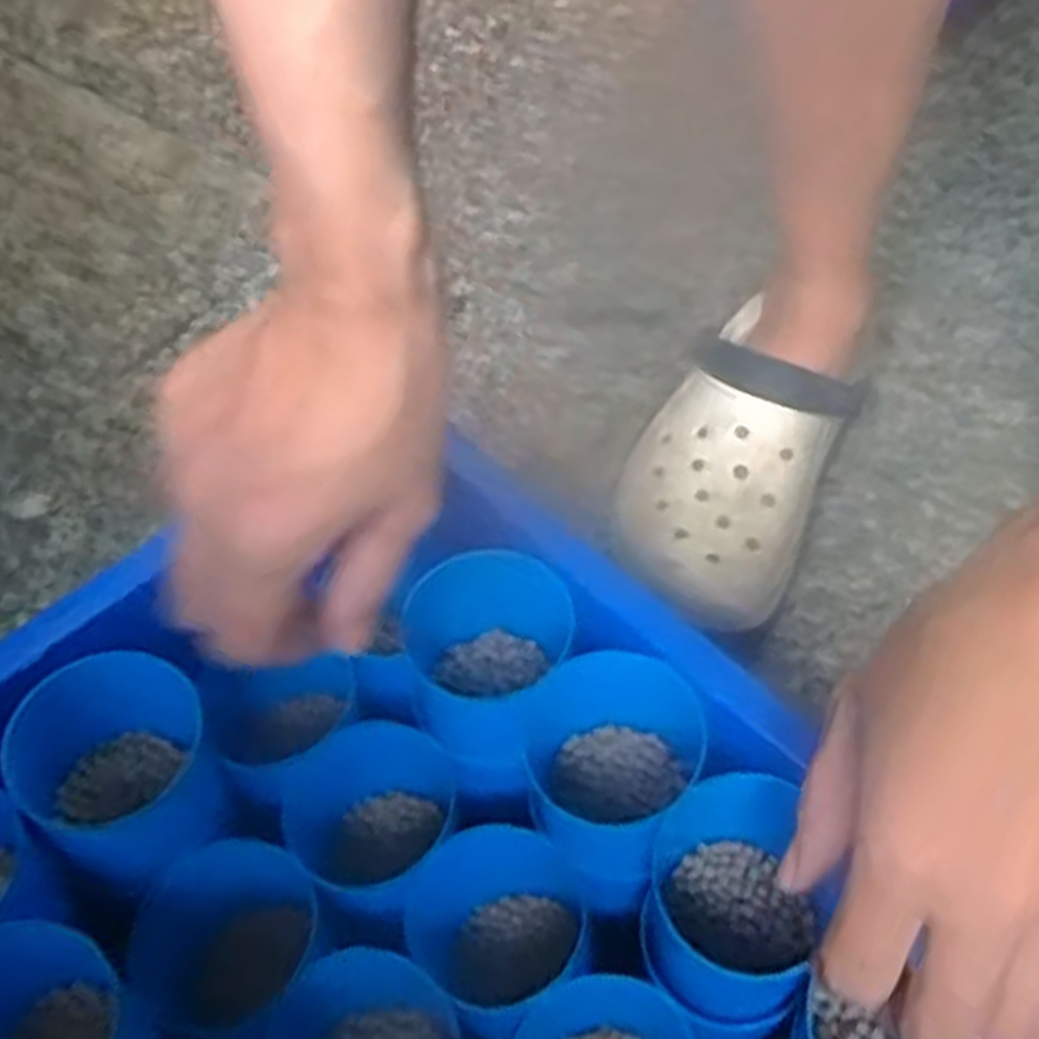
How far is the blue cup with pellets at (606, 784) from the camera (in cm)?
42.3
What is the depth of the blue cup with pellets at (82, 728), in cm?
41.1
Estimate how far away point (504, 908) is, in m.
0.397
